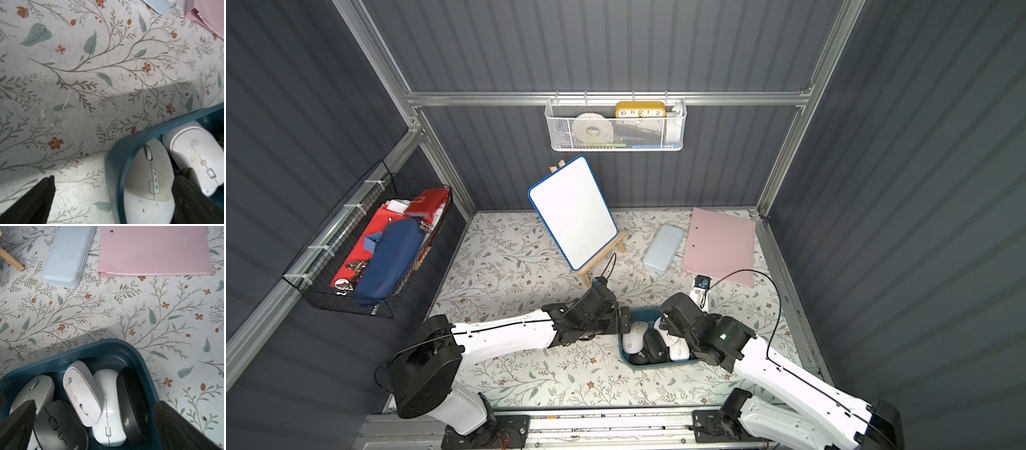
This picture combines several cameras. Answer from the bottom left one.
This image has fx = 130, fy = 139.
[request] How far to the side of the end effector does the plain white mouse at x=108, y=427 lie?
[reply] 0.7 inches right
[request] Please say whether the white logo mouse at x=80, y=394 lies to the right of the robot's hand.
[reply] no
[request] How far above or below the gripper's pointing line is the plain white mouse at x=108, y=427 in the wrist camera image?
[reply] 4.2 inches down
